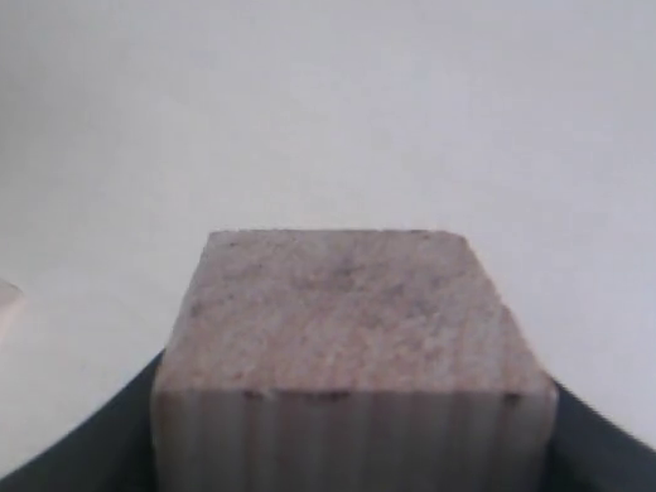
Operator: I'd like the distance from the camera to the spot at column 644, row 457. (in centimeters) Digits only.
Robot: 7.4
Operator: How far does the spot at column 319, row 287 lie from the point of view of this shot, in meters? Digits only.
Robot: 0.094
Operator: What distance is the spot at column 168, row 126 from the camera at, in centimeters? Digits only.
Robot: 19.1
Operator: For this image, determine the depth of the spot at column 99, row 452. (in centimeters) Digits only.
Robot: 7.4
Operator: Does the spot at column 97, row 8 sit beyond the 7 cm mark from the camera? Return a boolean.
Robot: true
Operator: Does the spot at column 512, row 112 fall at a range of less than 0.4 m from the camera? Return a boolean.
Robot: true
